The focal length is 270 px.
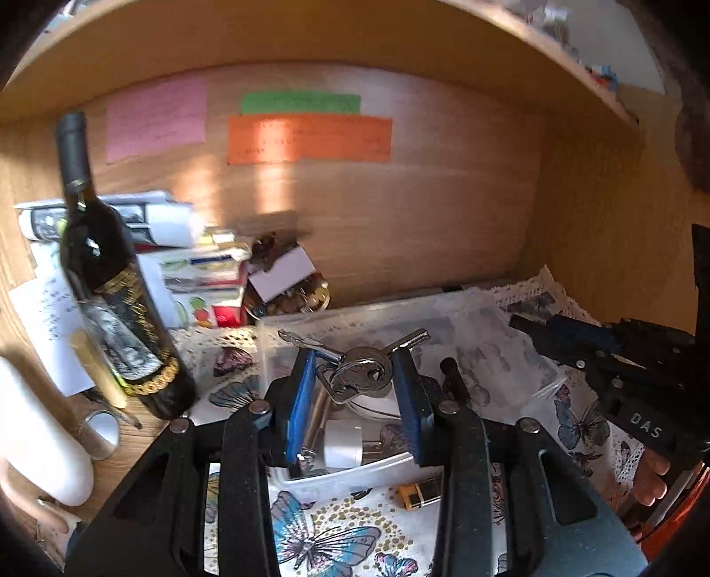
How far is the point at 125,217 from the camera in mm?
162

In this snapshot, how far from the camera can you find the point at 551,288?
0.405 metres

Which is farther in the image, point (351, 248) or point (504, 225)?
point (504, 225)

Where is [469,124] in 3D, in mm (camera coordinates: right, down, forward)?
(169, -242, 328)

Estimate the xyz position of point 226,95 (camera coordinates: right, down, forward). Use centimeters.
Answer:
(-14.9, -22.1, 23.1)

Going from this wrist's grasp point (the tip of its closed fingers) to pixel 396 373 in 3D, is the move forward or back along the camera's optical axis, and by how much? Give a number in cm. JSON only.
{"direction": "back", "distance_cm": 2.4}

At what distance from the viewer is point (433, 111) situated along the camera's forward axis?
307mm

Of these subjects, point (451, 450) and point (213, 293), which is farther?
point (213, 293)

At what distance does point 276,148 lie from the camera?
28.8 cm

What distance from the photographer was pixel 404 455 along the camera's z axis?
14.2 centimetres

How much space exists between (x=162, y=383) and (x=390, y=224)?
34.8 centimetres

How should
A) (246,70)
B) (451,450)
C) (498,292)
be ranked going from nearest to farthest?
(451,450), (246,70), (498,292)

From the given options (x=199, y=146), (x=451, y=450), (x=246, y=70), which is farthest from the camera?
(x=199, y=146)

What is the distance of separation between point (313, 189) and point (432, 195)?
17.6cm

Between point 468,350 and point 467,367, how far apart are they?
0.031 meters

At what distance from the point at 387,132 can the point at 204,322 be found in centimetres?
31.6

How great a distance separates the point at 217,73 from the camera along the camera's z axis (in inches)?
8.24

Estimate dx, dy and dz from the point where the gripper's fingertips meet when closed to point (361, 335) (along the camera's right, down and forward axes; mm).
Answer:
(8, 25, 208)

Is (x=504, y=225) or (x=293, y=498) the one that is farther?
(x=504, y=225)

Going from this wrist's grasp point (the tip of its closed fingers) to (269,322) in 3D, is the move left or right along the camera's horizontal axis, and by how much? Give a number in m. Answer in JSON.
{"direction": "left", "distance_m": 0.081}

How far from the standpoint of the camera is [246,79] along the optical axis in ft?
0.744

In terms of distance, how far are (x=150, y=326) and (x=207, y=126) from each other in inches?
9.08

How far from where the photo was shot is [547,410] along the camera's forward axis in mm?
236

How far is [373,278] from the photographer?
1.399ft

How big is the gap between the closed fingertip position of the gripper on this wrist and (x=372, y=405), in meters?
0.114

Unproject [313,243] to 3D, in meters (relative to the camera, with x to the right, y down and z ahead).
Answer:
(-0.057, -0.061, 0.370)

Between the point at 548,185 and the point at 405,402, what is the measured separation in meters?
0.505
